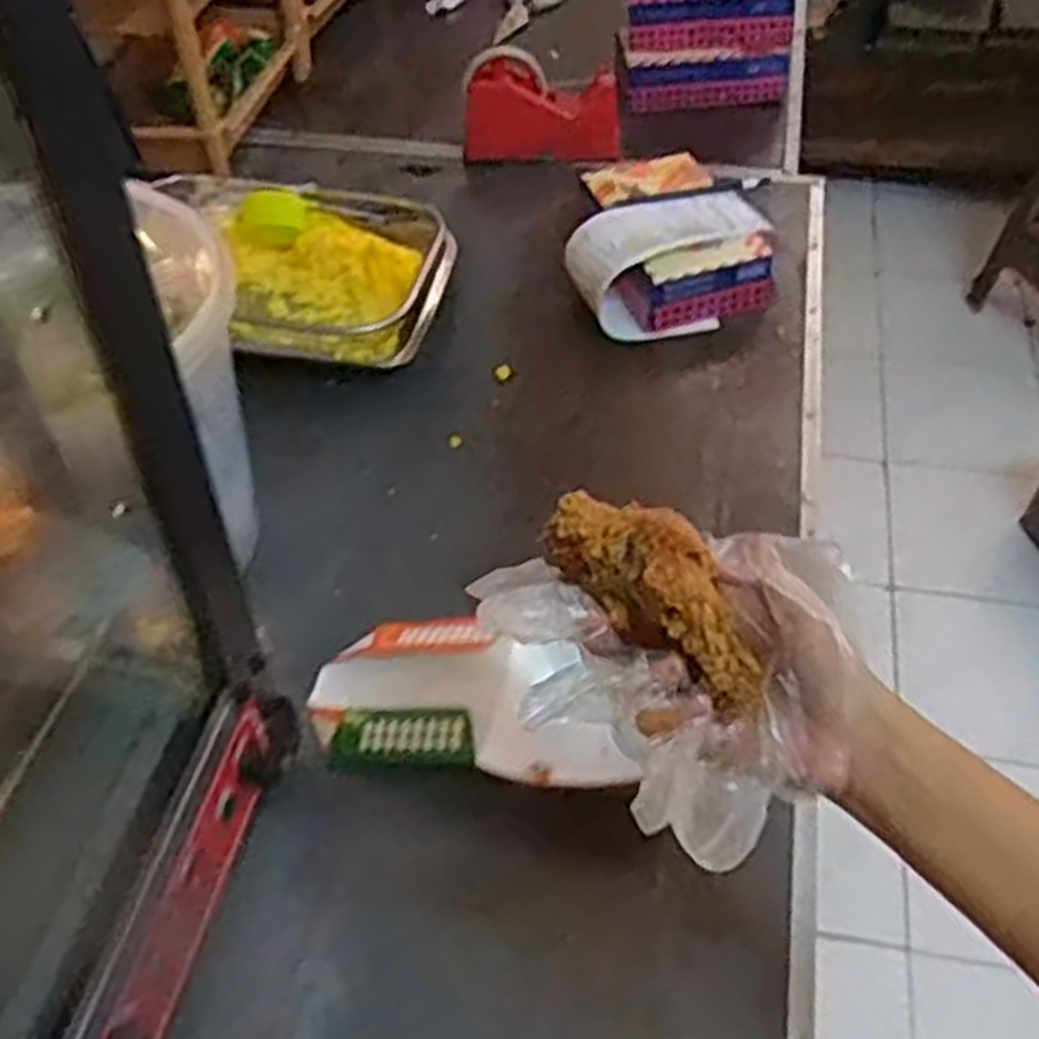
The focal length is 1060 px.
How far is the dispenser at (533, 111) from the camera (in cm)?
110.5
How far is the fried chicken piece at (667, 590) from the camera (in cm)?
42.1
